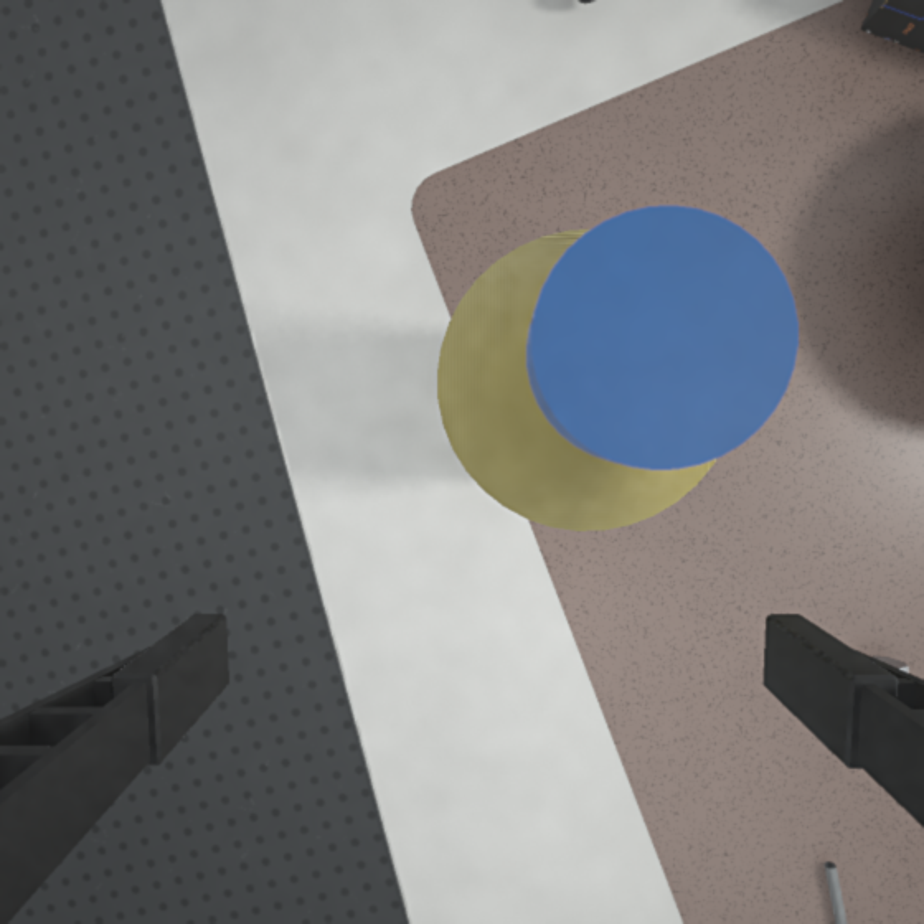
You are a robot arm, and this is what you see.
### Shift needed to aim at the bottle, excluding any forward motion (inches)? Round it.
0 inches to the right and 2 inches up

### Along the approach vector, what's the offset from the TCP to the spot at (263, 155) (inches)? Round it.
7 inches

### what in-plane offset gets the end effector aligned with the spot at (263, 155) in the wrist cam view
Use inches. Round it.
4 inches to the left and 6 inches up

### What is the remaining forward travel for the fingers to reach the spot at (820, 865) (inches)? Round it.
6 inches

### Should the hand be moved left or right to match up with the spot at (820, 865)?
right

